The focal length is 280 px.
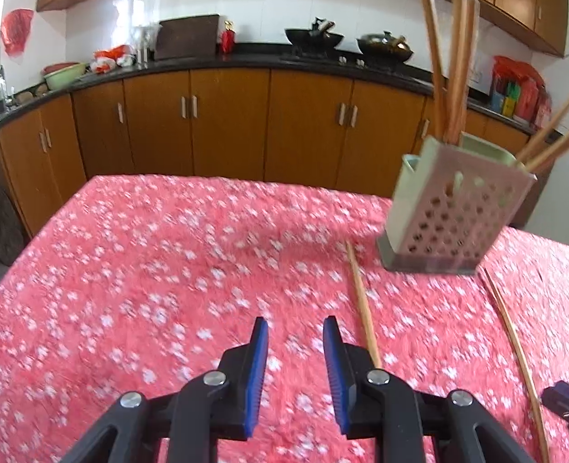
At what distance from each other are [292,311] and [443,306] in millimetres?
153

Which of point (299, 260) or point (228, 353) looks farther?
point (299, 260)

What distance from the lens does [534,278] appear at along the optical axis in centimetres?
28.4

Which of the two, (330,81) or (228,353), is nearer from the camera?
(228,353)

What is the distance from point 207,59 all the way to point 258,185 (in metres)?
1.208

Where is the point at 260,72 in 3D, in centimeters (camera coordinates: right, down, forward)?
(-11.6, -73.3, 113.5)

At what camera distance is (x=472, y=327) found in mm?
216

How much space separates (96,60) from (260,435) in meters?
2.190

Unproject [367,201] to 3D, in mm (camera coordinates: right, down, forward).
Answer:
(117, -43, 380)

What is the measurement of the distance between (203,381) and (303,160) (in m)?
1.397

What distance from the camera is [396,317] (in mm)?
225

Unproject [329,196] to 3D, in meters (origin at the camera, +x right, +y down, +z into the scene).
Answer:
(0.061, -0.048, 0.377)

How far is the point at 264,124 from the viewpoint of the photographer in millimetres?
1292

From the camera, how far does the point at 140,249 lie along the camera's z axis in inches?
10.55

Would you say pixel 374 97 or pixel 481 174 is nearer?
pixel 481 174

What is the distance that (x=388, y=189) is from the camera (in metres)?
1.481

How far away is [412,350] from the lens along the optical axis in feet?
0.650

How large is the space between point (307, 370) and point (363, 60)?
160.5cm

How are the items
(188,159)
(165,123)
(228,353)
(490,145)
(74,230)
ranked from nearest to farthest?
(228,353) < (490,145) < (74,230) < (165,123) < (188,159)

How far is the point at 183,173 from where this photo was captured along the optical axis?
4.762 ft

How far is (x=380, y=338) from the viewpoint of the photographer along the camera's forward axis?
8.18 inches

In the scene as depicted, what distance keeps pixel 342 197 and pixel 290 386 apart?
272 mm

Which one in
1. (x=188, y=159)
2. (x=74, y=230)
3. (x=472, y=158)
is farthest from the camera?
(x=188, y=159)
